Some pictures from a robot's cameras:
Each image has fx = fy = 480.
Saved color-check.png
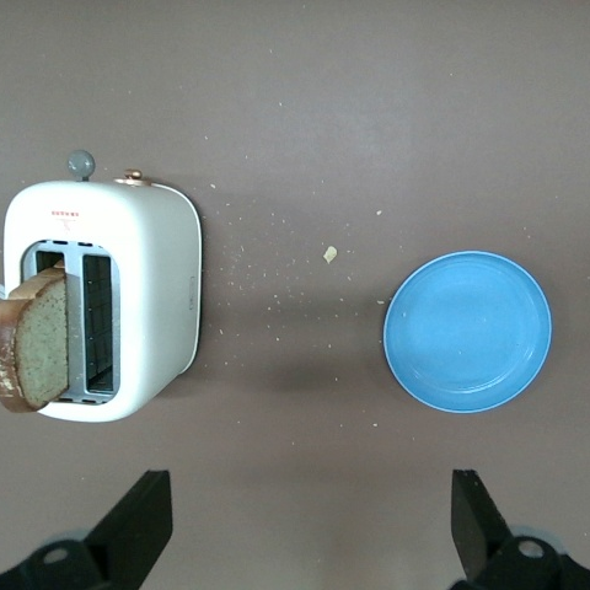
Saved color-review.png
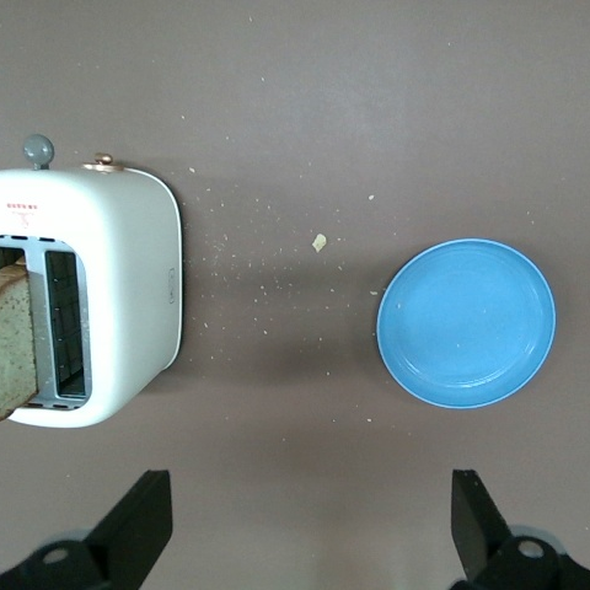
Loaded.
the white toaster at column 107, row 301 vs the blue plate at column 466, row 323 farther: the blue plate
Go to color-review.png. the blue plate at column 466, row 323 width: 0.20 m
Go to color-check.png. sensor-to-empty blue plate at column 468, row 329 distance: 0.58 m
